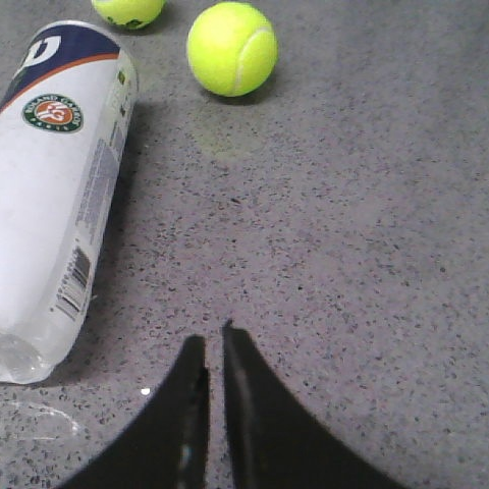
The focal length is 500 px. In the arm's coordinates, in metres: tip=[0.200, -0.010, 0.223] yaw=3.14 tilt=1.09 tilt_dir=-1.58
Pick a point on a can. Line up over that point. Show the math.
Can: pixel (28, 213)
Spot straight below the gripper: below the image
Offset right in the image ≈ -0.080 m
Offset up in the image ≈ 0.097 m
Image right, in the arm's axes = (cos(yaw), sin(yaw)) = (cos(3.14), sin(3.14)) = (-1.000, 0.002)
Image up, in the arm's axes = (-sin(yaw), cos(yaw)) = (-0.002, -1.000)
Move = offset right × image right + offset up × image up = -0.080 × (-1.000, 0.002) + 0.097 × (-0.002, -1.000) = (0.080, -0.097) m
New position = tip + move = (0.200, -0.010) + (0.080, -0.097) = (0.280, -0.107) m
Length of the move = √(0.080² + (-0.097)²) = 0.126 m
Lined up to begin with (within 0.02 m)? 0.126 ≥ 0.02, so no
